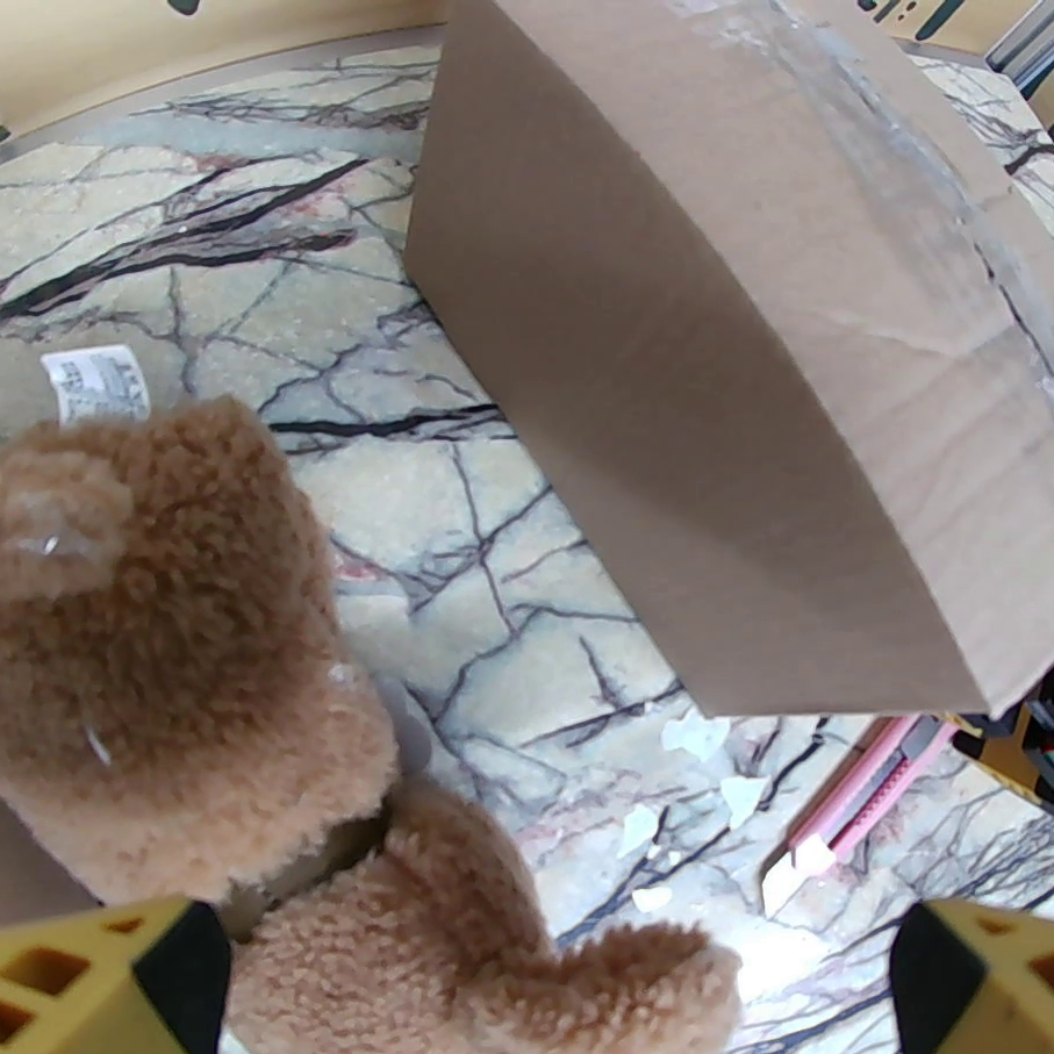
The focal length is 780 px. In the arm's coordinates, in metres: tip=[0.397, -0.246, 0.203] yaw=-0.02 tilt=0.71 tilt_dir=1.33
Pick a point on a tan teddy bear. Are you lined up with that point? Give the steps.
Tan teddy bear: pixel (177, 719)
Spot straight below the gripper: (444, 832)
Gap right in the image: about -0.061 m
Gap up in the image: about 0.027 m
Image right, in the arm's axes = (cos(yaw), sin(yaw)) = (cos(-0.02), sin(-0.02)) = (1.000, -0.020)
Image up, in the arm's axes = (-sin(yaw), cos(yaw)) = (0.020, 1.000)
Move = gap right * image right + gap up * image up = -0.061 * (1.000, -0.020) + 0.027 * (0.020, 1.000) = (-0.060, 0.028) m
New position = tip + move = (0.397, -0.246) + (-0.060, 0.028) = (0.337, -0.218) m
Distance to move = sqrt((-0.060)^2 + 0.028^2) = 0.066 m
Lined up (within 0.02 m)? 0.066 >= 0.02, so no
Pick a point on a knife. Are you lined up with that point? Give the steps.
Knife: pixel (853, 812)
Spot straight below the gripper: (444, 832)
Gap right in the image: about 0.180 m
Gap up in the image: about -0.011 m (as if seen from straight overhead; perspective puts the point's pixel above the landing spot)
Image right, in the arm's axes = (cos(yaw), sin(yaw)) = (cos(-0.02), sin(-0.02)) = (1.000, -0.020)
Image up, in the arm's axes = (-sin(yaw), cos(yaw)) = (0.020, 1.000)
Move = gap right * image right + gap up * image up = 0.180 * (1.000, -0.020) + (-0.011) * (0.020, 1.000) = (0.180, -0.015) m
New position = tip + move = (0.397, -0.246) + (0.180, -0.015) = (0.577, -0.261) m
Distance to move = sqrt(0.180^2 + (-0.015)^2) = 0.181 m
Lined up (within 0.02 m)? 0.181 >= 0.02, so no
